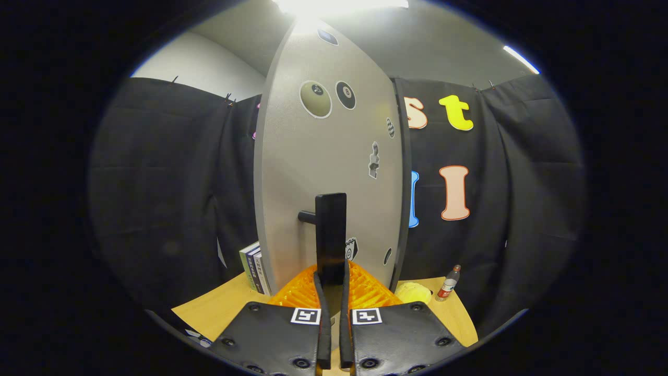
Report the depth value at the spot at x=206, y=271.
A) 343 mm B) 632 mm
B) 632 mm
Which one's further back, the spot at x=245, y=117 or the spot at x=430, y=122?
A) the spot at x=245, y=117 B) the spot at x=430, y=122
A) the spot at x=245, y=117
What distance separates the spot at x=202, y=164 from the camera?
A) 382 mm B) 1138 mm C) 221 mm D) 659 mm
D) 659 mm
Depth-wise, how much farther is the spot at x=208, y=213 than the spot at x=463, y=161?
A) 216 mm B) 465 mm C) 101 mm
C) 101 mm
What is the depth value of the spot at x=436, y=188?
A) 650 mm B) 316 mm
A) 650 mm
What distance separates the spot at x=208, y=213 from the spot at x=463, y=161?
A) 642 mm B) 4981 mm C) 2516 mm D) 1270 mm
D) 1270 mm
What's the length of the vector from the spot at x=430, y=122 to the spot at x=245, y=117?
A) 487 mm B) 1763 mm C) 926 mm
C) 926 mm
